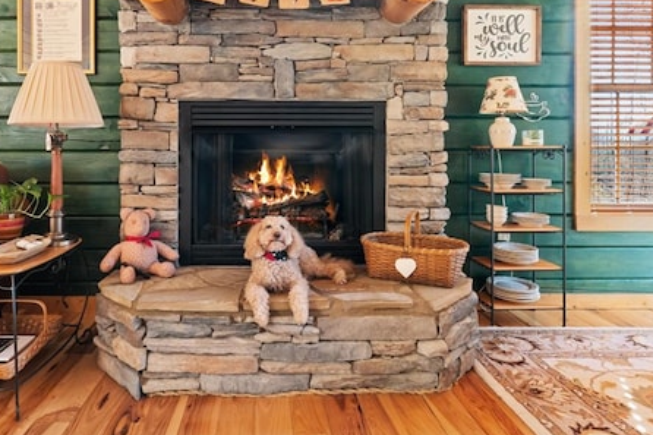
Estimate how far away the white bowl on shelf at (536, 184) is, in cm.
233.2
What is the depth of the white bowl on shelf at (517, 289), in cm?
237.1
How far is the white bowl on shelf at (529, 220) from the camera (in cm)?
233.6
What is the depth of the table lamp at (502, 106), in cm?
232.4
